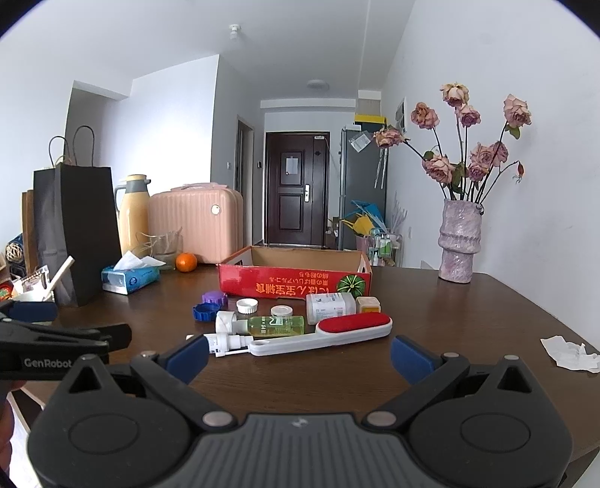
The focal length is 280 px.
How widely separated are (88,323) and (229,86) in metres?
3.598

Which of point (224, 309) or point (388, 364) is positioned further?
point (224, 309)

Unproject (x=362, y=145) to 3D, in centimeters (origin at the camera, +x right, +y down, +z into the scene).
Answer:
(73.5, -150.8, 304.1)

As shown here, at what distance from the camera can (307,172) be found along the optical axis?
487.4cm

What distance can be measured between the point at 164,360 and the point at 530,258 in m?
0.889

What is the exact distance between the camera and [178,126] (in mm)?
2750

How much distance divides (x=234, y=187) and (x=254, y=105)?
164.1 centimetres

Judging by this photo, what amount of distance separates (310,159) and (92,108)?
392.8 cm

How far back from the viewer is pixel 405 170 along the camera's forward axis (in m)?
2.200

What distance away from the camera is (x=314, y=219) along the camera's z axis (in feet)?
16.724

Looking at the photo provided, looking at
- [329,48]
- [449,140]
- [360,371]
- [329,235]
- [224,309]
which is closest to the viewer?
[360,371]

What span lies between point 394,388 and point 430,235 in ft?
4.961

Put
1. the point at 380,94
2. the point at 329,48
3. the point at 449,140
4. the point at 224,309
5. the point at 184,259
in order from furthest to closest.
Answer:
1. the point at 380,94
2. the point at 329,48
3. the point at 449,140
4. the point at 184,259
5. the point at 224,309

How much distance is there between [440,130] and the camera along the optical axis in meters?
1.320

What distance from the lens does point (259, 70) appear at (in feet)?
9.989

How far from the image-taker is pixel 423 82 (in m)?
1.475

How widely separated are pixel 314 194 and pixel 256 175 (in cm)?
111.1

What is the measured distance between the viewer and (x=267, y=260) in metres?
0.812

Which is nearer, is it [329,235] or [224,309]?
[224,309]

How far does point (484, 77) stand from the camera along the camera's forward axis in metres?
0.725

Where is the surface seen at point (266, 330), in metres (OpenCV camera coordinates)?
(-0.055, 0.091, 0.425)

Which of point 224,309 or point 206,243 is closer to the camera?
point 224,309

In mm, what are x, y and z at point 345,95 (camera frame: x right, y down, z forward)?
(723, -2896, 3907)
